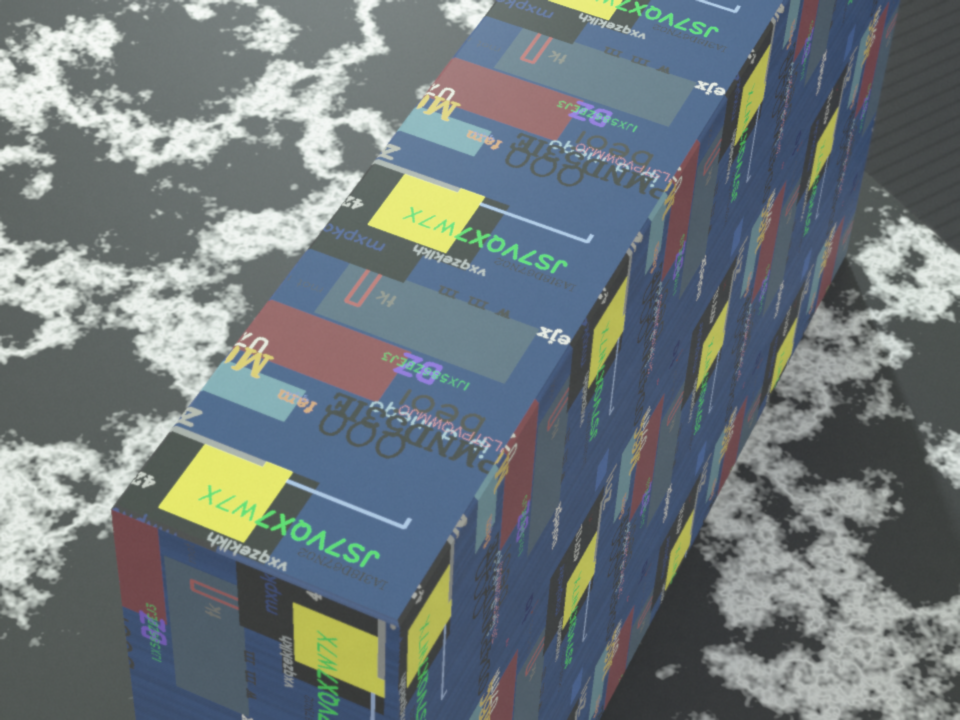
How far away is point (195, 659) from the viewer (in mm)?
430

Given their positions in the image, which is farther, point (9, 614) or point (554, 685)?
point (9, 614)

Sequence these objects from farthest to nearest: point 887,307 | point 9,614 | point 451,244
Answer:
1. point 887,307
2. point 9,614
3. point 451,244

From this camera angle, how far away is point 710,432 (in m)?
0.606

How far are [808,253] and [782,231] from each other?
52mm

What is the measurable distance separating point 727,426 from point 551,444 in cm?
18.5

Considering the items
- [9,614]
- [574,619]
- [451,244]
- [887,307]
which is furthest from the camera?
[887,307]

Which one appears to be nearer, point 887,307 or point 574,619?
point 574,619

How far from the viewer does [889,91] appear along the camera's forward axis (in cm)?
207.4

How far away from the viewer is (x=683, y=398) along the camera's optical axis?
55.6 centimetres

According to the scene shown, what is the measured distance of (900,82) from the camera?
2.083 meters

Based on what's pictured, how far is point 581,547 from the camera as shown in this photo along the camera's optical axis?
0.508 meters

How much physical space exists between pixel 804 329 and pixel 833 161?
7.1 centimetres

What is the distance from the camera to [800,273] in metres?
0.651

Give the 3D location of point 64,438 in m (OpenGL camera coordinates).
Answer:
(-0.115, -0.022, -0.658)

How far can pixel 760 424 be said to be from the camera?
672 millimetres

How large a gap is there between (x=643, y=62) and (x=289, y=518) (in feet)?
0.458

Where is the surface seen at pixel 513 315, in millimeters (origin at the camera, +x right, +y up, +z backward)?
(6, 8, -443)

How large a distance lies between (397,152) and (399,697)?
0.383 feet

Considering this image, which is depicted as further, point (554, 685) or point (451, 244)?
point (554, 685)

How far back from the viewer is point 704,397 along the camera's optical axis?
581 millimetres

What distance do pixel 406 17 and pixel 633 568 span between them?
0.276 m

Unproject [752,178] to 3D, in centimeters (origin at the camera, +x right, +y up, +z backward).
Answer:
(6.2, 4.1, -54.2)
